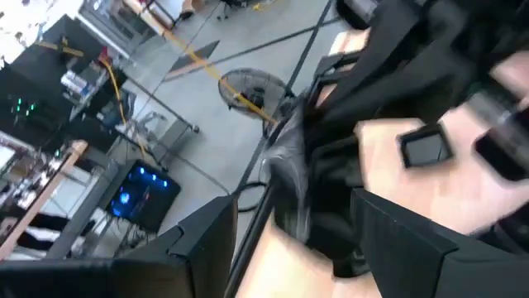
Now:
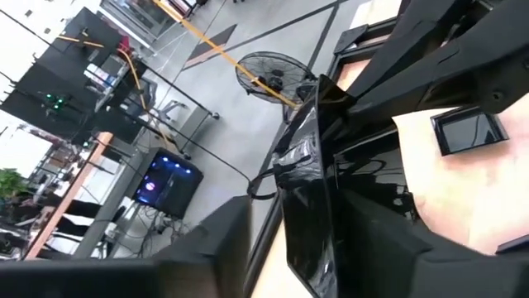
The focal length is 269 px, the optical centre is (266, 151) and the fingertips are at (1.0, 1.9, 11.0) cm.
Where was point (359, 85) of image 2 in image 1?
[327, 103]
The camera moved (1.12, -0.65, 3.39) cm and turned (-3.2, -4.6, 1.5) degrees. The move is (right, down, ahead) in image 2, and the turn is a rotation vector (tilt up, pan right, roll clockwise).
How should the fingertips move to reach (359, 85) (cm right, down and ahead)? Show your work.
In image 1: (327, 103)
Lens distortion: small
Corrected for the turn = (327, 103) rotated by (3.2, 4.6, -1.5) degrees = (350, 84)
Shift in x = 350 - 359 = -9 px, too small to triangulate
Depth by eye ~ 11.8 cm
Right of the camera = (x - centre x) * depth / focal length = (359 - 266) * 11.8 / 269 = 4.1 cm
Down from the camera = (y - centre y) * depth / focal length = (85 - 151) * 11.8 / 269 = -2.9 cm
Offset = (right, down, depth) - fingertips = (4.1, -2.9, 11.8) - (1.0, 1.9, 11.0) = (3.1, -4.8, 0.8) cm
Between the fingers? no
